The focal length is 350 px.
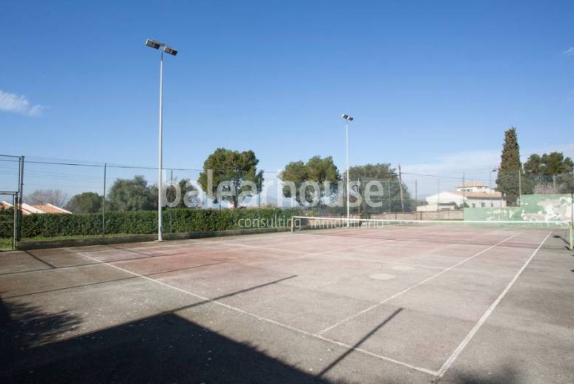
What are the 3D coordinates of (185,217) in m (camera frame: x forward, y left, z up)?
(22.42, 6.71, -1.73)

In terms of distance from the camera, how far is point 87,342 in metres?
5.04

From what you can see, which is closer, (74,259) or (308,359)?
(308,359)

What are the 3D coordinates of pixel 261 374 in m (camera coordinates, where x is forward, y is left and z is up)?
(4.19, 0.32, -2.25)

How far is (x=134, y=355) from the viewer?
4.64 metres

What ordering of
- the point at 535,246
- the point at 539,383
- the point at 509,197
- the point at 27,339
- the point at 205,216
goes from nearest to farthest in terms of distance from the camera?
the point at 539,383
the point at 27,339
the point at 535,246
the point at 205,216
the point at 509,197

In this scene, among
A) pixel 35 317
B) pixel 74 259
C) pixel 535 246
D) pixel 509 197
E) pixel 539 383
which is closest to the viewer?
pixel 539 383

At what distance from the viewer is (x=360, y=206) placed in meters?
41.8

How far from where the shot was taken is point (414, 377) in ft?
13.8

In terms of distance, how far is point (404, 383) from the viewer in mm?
4053

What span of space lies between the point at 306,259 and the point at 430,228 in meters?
25.1

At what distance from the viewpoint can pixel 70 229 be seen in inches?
703

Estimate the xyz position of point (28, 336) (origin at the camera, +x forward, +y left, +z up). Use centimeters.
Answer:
(525, 409, -228)

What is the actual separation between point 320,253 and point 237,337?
1005cm

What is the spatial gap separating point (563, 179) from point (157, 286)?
172ft

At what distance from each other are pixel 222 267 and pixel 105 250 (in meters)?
7.27

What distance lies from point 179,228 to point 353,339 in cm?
1864

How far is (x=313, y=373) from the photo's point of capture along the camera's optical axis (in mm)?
4231

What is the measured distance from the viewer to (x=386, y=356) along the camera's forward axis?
15.7 ft

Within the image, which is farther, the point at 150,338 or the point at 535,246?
the point at 535,246

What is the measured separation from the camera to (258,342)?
520 cm

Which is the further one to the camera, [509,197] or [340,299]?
[509,197]

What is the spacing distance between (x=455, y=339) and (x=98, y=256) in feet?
43.3
